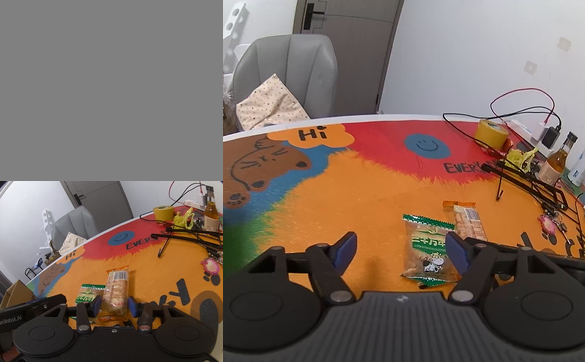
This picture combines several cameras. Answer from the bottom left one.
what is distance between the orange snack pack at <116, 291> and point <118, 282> ~1.7 centimeters
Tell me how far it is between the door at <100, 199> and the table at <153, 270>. ~178.1 centimeters
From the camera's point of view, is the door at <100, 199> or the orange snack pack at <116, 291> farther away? the door
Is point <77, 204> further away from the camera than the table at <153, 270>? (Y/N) Y
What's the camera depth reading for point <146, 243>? ~26.2 centimeters
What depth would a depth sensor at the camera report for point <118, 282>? ~15.5 centimeters
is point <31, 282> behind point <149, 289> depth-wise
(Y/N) Y
